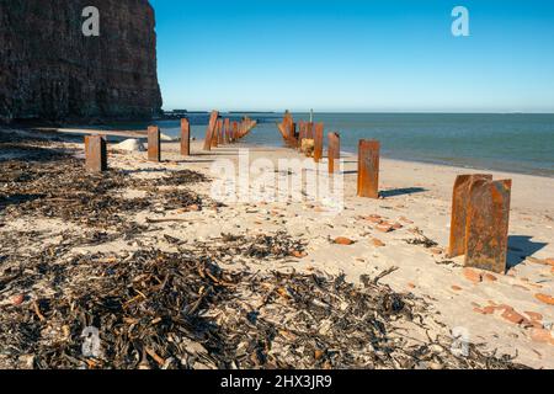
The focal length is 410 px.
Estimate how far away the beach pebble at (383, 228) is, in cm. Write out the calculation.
Opposite edges: (375, 226), (394, 229)
Real span ≈ 25.4 cm
Apparent span = √((394 − 375)² + (229 − 226)²) = 19 px
Distance = focal length × real span ÷ apparent span = 410 × 25.4 ÷ 19 = 548.1 cm
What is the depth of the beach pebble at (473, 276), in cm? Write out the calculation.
Opposite edges: (463, 272), (482, 279)
Real span ≈ 20.3 cm
Apparent span = √((482 − 463)² + (279 − 272)²) = 20 px
Distance = focal length × real span ÷ apparent span = 410 × 20.3 ÷ 20 = 416.1 cm
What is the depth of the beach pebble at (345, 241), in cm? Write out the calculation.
Opposite edges: (333, 239), (354, 243)
Real span ≈ 25.5 cm
Apparent span = √((354 − 333)² + (243 − 239)²) = 21 px
Distance = focal length × real span ÷ apparent span = 410 × 25.5 ÷ 21 = 497.9 cm
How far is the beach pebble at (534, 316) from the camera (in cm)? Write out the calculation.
Opposite edges: (524, 313), (542, 318)
Real span ≈ 15.8 cm
Apparent span = √((542 − 524)² + (318 − 313)²) = 19 px
Distance = focal length × real span ÷ apparent span = 410 × 15.8 ÷ 19 = 340.9 cm
